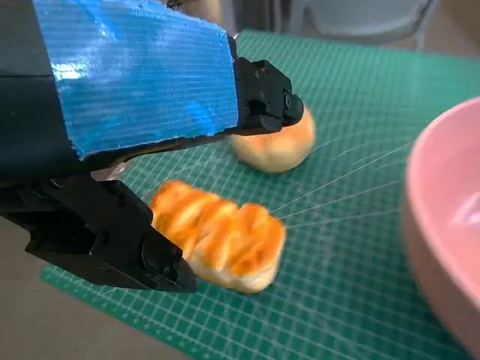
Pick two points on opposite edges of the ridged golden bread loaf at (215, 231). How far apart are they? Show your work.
Actual size ≈ 5.7 cm
Endpoints: (201, 278), (225, 198)
Size in the image = √((225 - 201)² + (278 - 198)²) = 84 px
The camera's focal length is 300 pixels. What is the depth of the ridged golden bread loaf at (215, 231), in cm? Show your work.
Distance = focal length · actual size / size in the image = 300 · 5.7 / 84 = 20.4 cm
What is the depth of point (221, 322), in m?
0.204
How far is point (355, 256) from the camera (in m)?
0.226
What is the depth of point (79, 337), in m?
0.205
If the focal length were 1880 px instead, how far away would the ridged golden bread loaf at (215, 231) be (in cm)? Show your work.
Distance = focal length · actual size / size in the image = 1880 · 5.7 / 84 = 127.6 cm
